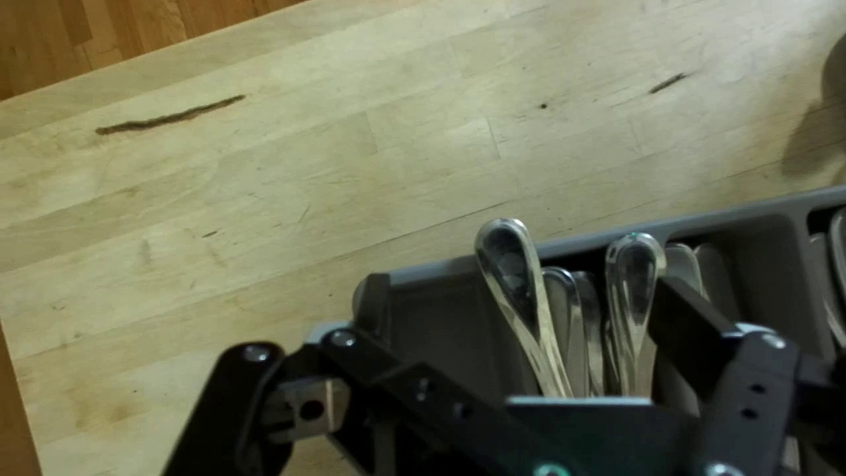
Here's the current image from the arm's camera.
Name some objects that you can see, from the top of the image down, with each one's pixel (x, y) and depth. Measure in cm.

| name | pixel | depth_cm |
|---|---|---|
| silver metal spoon | [506, 254] | 20.5 |
| silver metal spoon | [634, 262] | 20.9 |
| silver metal spoon | [565, 304] | 20.7 |
| silver metal spoon | [591, 310] | 21.1 |
| gray cutlery tray | [443, 315] | 24.7 |
| silver metal spoon | [611, 374] | 21.3 |

